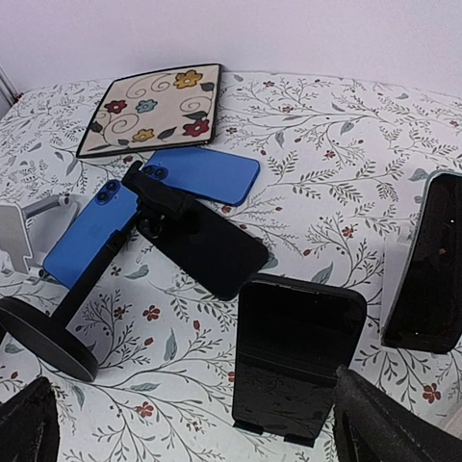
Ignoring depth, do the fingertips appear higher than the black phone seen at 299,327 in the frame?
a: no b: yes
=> a
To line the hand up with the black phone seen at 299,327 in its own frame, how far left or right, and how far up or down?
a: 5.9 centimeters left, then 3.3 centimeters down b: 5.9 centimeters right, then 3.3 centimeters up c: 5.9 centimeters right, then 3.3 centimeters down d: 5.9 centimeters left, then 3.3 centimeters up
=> c
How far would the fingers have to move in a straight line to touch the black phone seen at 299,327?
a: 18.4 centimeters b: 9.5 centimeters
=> b
